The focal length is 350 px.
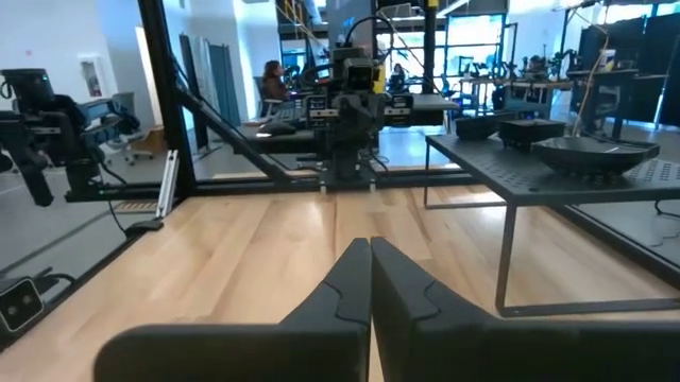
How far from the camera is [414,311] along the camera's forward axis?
6.3 centimetres

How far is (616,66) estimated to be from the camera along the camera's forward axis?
366.3cm

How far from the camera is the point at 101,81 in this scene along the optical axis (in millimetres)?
3906

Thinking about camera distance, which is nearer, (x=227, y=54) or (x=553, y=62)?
(x=553, y=62)

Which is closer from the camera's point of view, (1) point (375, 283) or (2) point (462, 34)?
(1) point (375, 283)

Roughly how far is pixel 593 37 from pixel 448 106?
3.904 m

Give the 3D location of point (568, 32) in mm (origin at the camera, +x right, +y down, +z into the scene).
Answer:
(2607, -1816, 3837)

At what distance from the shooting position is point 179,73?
0.708m

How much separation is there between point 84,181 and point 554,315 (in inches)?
36.08

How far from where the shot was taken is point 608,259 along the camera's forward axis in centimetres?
45.3

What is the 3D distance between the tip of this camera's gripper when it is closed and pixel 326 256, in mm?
397

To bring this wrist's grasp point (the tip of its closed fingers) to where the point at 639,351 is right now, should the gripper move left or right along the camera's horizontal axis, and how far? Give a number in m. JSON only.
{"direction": "right", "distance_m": 0.021}

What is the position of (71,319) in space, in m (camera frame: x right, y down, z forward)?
(-0.301, 0.143, 0.389)

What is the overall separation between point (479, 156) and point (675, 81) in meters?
4.655

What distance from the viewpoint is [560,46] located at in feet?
12.842

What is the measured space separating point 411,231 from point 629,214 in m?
0.335

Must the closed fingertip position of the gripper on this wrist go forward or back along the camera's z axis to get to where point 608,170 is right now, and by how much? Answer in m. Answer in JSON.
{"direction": "forward", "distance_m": 0.217}

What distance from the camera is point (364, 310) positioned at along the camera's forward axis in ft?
0.206

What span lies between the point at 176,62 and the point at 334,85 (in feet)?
1.115

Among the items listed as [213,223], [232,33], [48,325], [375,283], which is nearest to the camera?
[375,283]

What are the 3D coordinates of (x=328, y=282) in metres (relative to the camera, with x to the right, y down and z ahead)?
(-0.002, 0.019, 0.073)

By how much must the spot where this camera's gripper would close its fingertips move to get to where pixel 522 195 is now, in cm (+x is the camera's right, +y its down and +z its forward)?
(15.9, -1.7, 20.4)

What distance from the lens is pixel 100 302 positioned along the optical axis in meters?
0.417

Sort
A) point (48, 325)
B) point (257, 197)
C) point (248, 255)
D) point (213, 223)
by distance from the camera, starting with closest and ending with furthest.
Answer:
point (48, 325), point (248, 255), point (213, 223), point (257, 197)

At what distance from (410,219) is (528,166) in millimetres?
244

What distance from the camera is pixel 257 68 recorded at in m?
4.551

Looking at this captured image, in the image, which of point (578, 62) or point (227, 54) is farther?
point (227, 54)
